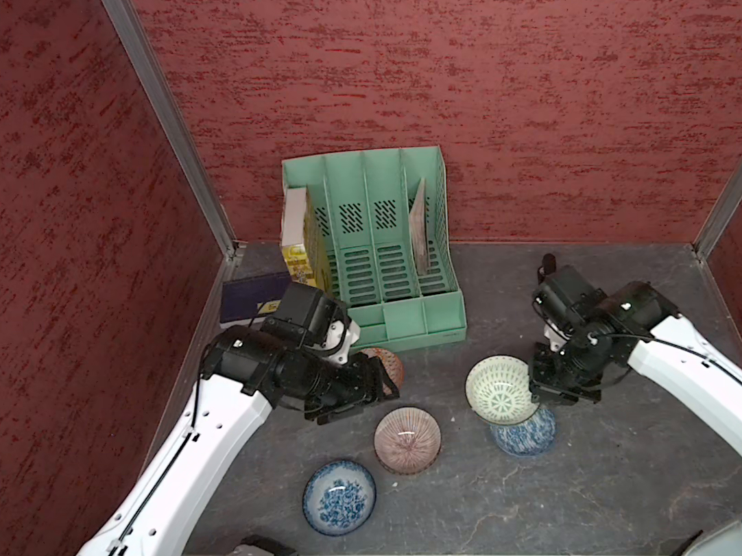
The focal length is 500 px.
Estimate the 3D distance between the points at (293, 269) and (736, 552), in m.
0.759
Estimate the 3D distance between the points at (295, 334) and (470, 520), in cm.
48.3
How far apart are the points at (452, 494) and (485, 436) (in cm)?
11.9
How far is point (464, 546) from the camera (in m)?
0.804
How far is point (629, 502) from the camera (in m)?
0.852
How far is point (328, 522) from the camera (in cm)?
80.9
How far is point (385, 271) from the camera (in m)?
1.173
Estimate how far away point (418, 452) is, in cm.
87.0
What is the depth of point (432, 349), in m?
1.043
